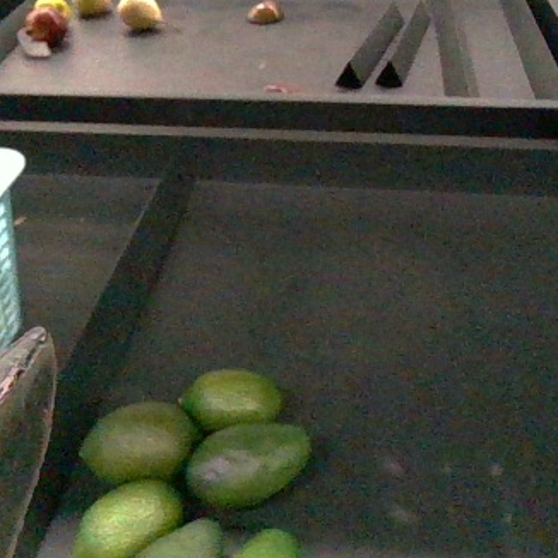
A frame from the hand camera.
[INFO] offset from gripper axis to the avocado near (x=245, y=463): 33 millimetres left, 356 millimetres down
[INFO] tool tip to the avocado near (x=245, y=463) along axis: 271 millimetres
